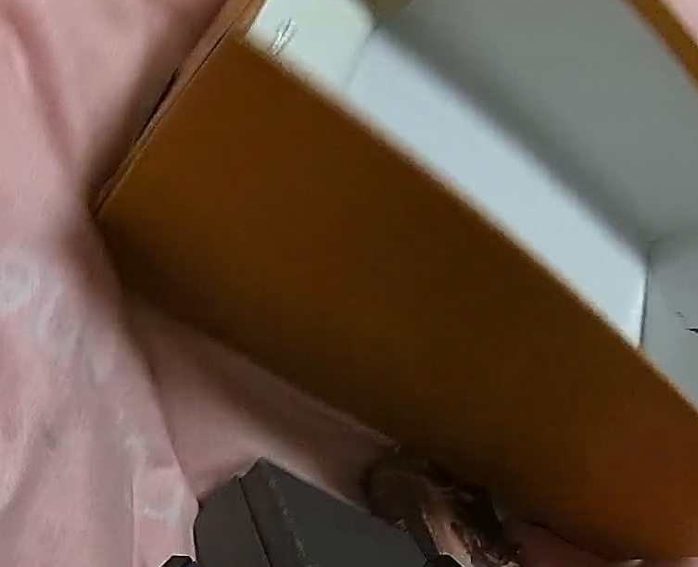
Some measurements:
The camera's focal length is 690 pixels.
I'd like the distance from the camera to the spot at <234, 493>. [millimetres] Approximately 185 millimetres.
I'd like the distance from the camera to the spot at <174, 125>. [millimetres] Approximately 145 millimetres.
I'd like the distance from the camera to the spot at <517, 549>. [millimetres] Approximately 265 millimetres.
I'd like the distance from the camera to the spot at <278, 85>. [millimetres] Approximately 129 millimetres.
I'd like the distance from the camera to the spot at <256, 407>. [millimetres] Approximately 223 millimetres.
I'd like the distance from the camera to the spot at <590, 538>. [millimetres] Approximately 287 millimetres.
